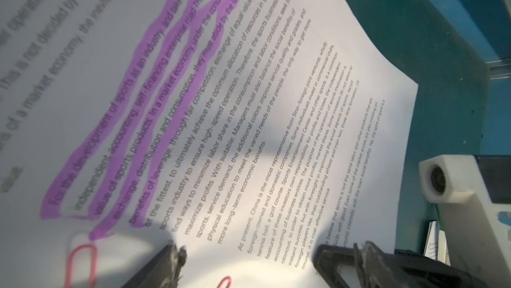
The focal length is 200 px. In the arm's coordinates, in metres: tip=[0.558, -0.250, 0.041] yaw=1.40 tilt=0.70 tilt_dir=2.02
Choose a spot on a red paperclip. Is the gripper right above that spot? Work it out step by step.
Red paperclip: at (91, 246)
Spot straight below the gripper: (242, 222)
Error right in the picture ~ -0.068 m
Error up in the picture ~ 0.010 m (measured in the arm's xy plane; from this camera angle, the point appears below the landing spot)
Picture right, in the arm's axes = (cos(yaw), sin(yaw)) = (cos(1.40), sin(1.40)) = (0.170, 0.985)
Picture up, in the arm's axes = (-sin(yaw), cos(yaw)) = (-0.985, 0.170)
Move = error right * picture right + error up * picture up = -0.068 * (0.170, 0.985) + 0.010 * (-0.985, 0.170) = (-0.021, -0.065) m
Goal = tip + move = (0.558, -0.250) + (-0.021, -0.065) = (0.537, -0.315) m
Distance to move = sqrt((-0.021)**2 + (-0.065)**2) = 0.068 m
Lined up (within 0.02 m)? 0.068 >= 0.02, so no
